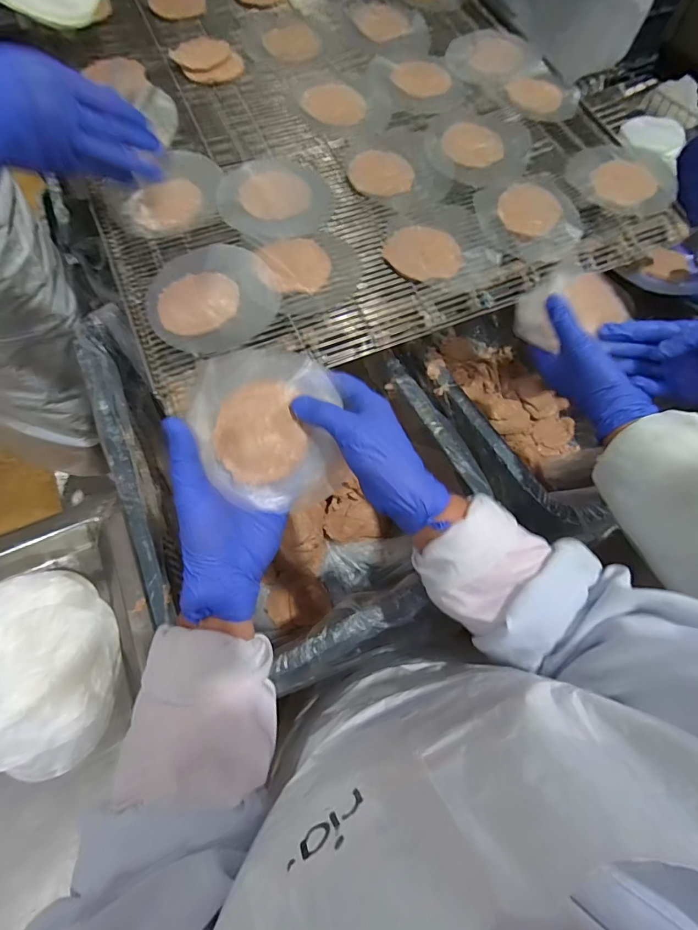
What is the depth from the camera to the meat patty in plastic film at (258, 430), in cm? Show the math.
Edge pixels: (265, 348), (265, 511)
Physical size across the view ≈ 12.8 cm
Apparent size = 511 - 348 = 163 px
Focal length ≈ 440 px
Distance = focal length * physical size / apparent size = 440 * 12.8 / 163 = 34.6 cm
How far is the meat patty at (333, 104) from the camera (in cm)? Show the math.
Edge pixels: (299, 104), (366, 104)
Physical size across the view ≈ 8.2 cm
Apparent size = 366 - 299 = 67 px
Distance = focal length * physical size / apparent size = 440 * 8.2 / 67 = 53.9 cm
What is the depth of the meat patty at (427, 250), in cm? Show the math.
Edge pixels: (382, 253), (462, 253)
Physical size across the view ≈ 8.4 cm
Apparent size = 462 - 382 = 80 px
Distance = focal length * physical size / apparent size = 440 * 8.4 / 80 = 46.2 cm
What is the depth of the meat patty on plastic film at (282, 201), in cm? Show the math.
Edge pixels: (216, 201), (334, 201)
Physical size across the view ≈ 12.6 cm
Apparent size = 334 - 216 = 118 px
Distance = focal length * physical size / apparent size = 440 * 12.6 / 118 = 47.0 cm
